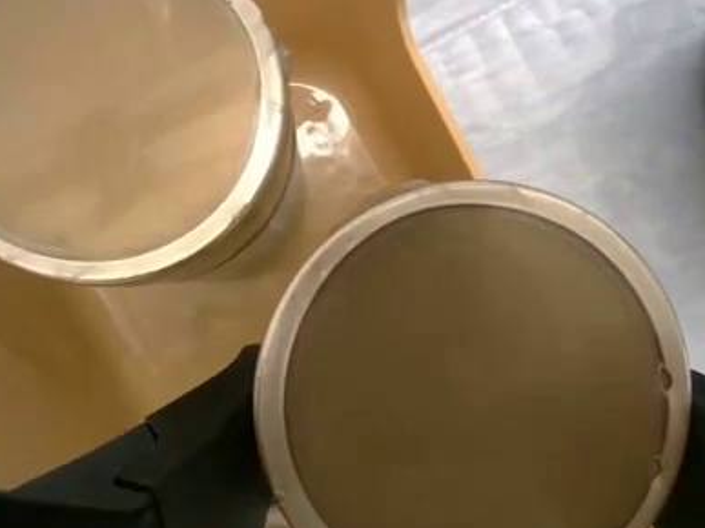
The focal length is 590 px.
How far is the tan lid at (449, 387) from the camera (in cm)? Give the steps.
Physical size ~ 5.7 cm
Opposite edges: (259, 387), (687, 387)
Size in the image = 687 - 259 = 428 px
Distance = focal length * physical size / size in the image = 590 * 5.7 / 428 = 7.9 cm
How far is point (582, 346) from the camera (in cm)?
7.2
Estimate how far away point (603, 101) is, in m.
0.221
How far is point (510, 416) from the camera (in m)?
0.072
